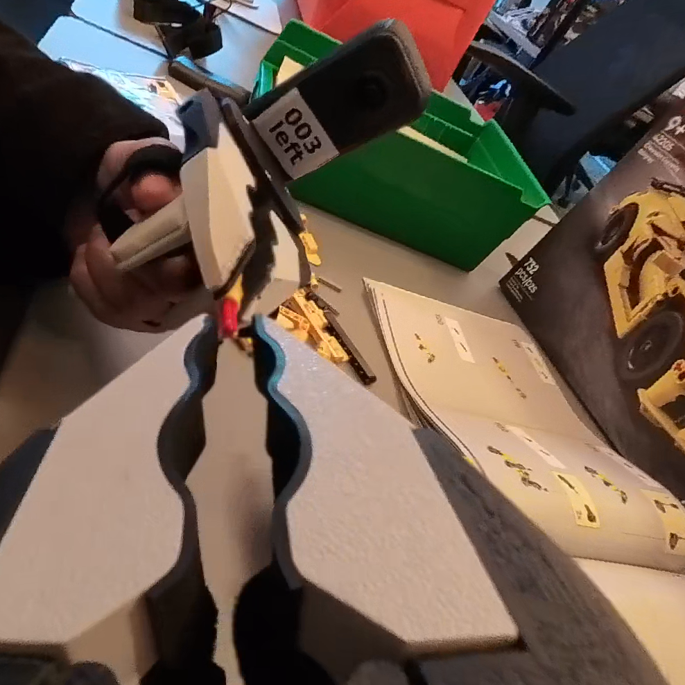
Measured from the camera, pixel column 259, row 412 is 34.1 cm away.
The photo places pixel column 276, row 93 at a depth of 28.3 cm.
Along the optical axis, pixel column 318, row 55 is offset behind pixel column 430, row 649 by 61.2 cm.
Pixel column 220, row 161 has a depth from the camera of 19.3 cm.
By my estimate, pixel column 620, row 638 is 6.8 cm from the camera.
In this image, the depth of pixel column 188, row 162 is roughly 19.6 cm.
The straight-line distance between pixel column 430, row 649 and pixel column 318, row 55 is 71.3 cm.
